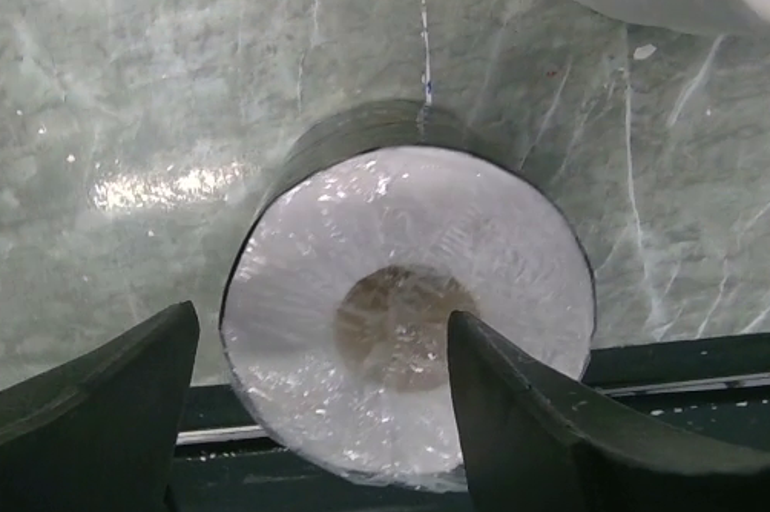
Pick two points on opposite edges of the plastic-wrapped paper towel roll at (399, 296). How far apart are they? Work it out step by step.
Physical size: about 9.7 cm
Edges: (268, 428), (519, 178)
Size in the image = sqrt((519 - 268)^2 + (428 - 178)^2) = 354 px
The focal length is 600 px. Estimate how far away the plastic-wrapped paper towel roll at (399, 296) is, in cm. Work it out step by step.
Distance from the camera = focal length * physical size / size in the image = 600 * 9.7 / 354 = 16.4 cm
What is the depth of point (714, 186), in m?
0.25
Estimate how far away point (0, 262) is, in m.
0.27
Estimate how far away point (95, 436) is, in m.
0.09
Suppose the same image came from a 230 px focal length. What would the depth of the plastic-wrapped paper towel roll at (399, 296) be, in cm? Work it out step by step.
Distance from the camera = focal length * physical size / size in the image = 230 * 9.7 / 354 = 6.3 cm
